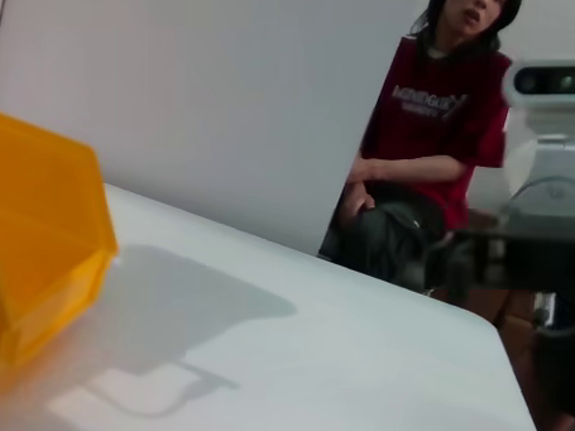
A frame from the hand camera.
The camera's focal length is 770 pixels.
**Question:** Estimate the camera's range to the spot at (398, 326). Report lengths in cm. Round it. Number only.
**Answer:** 70

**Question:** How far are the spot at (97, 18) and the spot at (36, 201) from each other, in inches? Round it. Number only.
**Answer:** 14

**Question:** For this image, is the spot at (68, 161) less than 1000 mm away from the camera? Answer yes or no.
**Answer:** yes

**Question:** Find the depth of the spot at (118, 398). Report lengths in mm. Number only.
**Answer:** 452

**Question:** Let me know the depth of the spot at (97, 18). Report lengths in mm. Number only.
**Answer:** 788

